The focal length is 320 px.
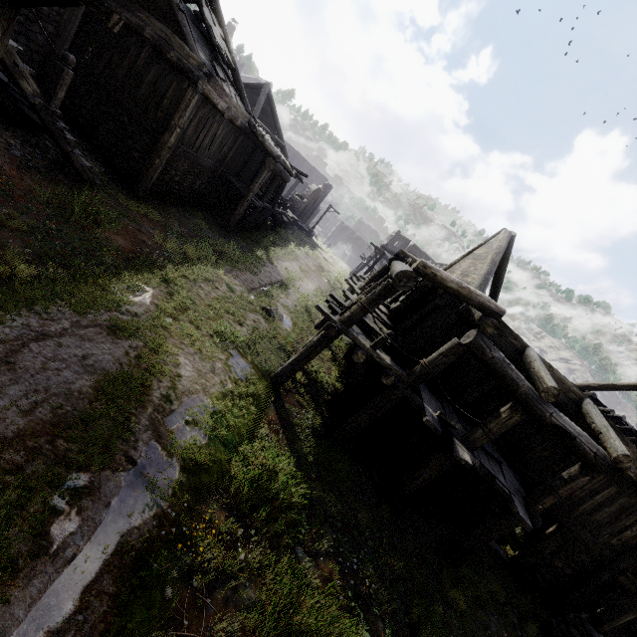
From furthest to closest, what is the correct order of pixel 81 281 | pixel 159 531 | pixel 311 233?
pixel 311 233 > pixel 81 281 > pixel 159 531

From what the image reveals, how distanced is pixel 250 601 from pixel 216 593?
0.55m

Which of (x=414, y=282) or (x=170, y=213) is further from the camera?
(x=170, y=213)

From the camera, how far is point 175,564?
13.8ft

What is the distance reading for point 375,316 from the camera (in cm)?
1280

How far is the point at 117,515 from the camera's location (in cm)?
402

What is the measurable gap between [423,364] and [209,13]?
1544 centimetres

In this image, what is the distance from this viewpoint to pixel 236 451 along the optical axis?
635 cm

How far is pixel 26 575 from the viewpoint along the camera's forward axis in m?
3.09

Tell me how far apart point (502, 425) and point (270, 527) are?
6.15m

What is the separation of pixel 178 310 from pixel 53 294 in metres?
2.90

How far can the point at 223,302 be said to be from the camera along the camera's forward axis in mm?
10914

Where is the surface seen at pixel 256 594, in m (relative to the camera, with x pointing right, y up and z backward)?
(-0.93, -4.14, -4.77)

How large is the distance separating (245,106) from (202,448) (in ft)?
54.6

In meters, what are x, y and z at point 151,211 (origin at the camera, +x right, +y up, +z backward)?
(-6.69, 4.29, -12.78)

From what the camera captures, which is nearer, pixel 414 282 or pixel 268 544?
pixel 268 544

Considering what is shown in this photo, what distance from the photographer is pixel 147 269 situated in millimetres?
9125

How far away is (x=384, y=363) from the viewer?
8461 mm

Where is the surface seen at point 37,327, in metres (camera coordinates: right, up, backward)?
(-4.63, -0.16, -5.25)

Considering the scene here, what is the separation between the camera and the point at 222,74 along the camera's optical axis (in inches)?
534

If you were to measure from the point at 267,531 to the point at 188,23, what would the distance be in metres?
16.2

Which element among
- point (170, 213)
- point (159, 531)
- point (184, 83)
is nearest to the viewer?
point (159, 531)
